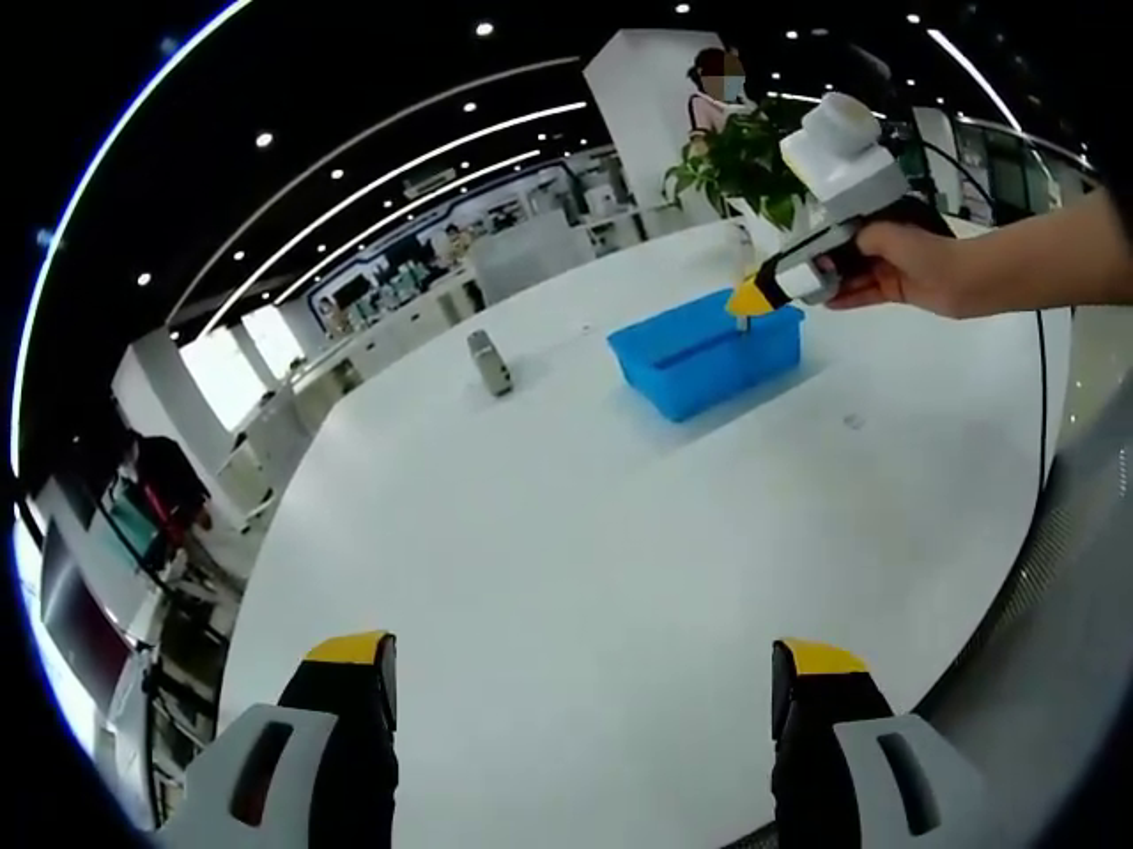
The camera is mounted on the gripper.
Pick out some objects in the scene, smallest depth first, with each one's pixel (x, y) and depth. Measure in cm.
blue plastic bin: [682, 338]; 38.5 cm
gray small box: [496, 375]; 46.1 cm
black monitor: [356, 289]; 408.7 cm
black monitor: [408, 250]; 415.3 cm

